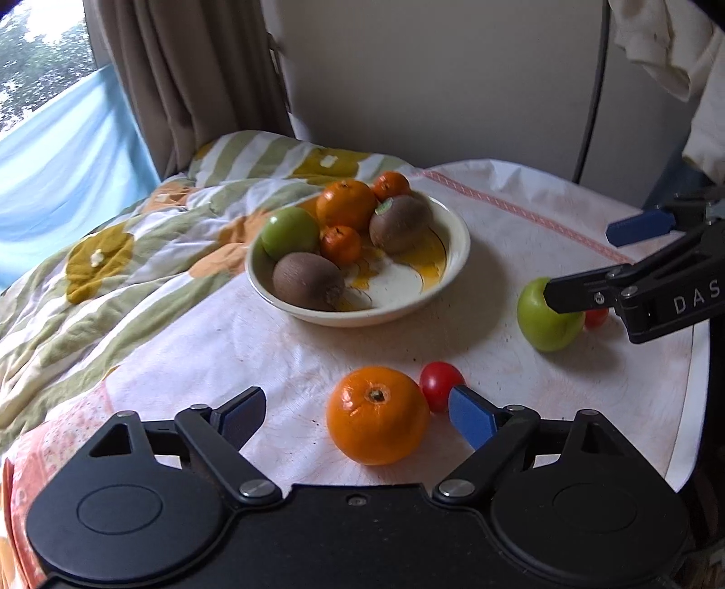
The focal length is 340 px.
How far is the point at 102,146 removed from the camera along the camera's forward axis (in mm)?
930

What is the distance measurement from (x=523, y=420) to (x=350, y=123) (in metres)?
1.250

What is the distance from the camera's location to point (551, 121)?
629 mm

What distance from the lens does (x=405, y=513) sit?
0.056 metres

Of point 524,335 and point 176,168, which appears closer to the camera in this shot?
point 524,335

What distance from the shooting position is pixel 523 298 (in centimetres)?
21.4

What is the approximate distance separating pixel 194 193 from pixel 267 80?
2.068 ft

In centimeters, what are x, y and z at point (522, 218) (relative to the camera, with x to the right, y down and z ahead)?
(19.0, -11.1, 34.6)

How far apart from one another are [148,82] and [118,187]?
48.3 centimetres

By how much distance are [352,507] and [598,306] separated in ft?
0.450

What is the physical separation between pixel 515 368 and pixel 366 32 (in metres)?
1.078

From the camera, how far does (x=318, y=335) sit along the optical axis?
264mm

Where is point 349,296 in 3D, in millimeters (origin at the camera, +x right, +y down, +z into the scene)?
(-7, -15, 281)

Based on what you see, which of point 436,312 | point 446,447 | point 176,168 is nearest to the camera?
point 446,447

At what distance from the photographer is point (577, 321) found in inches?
7.71

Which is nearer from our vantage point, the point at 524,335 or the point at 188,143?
the point at 524,335

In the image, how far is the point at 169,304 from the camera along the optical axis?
56.5 centimetres

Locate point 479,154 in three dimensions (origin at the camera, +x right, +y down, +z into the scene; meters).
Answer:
(0.349, -0.459, 0.844)

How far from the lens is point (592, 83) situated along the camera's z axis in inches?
19.00

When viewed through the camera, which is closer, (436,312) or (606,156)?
(436,312)

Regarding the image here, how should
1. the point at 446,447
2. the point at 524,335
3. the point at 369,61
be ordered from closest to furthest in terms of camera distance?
the point at 446,447
the point at 524,335
the point at 369,61

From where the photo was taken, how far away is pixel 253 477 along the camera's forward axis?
0.214 ft

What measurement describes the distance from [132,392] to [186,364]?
2.42 inches
